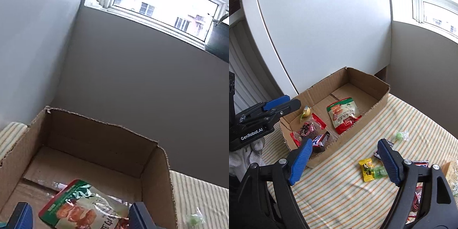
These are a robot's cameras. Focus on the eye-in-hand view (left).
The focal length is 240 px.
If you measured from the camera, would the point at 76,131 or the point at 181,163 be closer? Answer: the point at 76,131
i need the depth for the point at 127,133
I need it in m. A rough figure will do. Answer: 0.32 m
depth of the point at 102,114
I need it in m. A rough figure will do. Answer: 0.80 m
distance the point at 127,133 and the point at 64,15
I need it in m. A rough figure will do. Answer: 0.36 m
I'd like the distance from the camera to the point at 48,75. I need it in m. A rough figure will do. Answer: 0.57 m
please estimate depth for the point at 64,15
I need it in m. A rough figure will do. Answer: 0.52 m
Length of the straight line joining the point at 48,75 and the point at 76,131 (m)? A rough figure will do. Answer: 0.31 m
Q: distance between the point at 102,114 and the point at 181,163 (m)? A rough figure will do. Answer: 0.36 m
